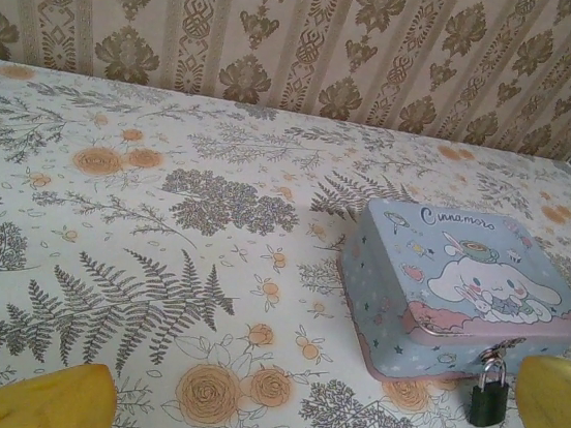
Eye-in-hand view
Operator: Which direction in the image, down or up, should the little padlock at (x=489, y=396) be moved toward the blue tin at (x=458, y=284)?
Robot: Up
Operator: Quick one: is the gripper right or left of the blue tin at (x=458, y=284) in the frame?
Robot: Left
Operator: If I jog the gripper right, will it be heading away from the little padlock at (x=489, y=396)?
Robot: No
